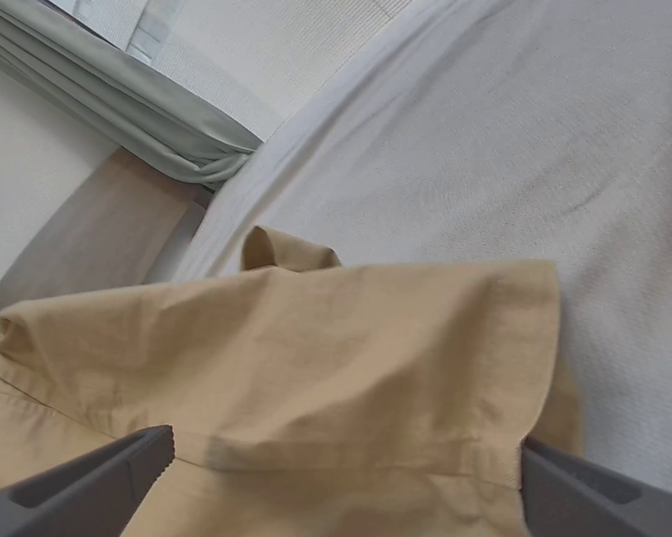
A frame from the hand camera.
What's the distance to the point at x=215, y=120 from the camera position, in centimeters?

I'd say 114.1 centimeters.

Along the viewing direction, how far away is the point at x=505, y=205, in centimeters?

15.9 centimeters or so.

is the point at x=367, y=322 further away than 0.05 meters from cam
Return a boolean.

true

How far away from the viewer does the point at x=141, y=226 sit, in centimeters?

Roughly 107.6 centimeters.

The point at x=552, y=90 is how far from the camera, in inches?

The point at x=552, y=90 sits about 6.7 inches away.

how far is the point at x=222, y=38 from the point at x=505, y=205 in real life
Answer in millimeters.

Around 1281 millimeters.

